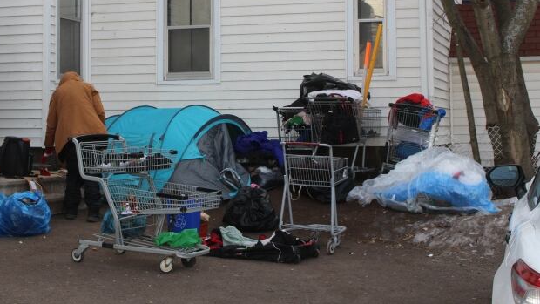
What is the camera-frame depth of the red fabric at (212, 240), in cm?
738.7
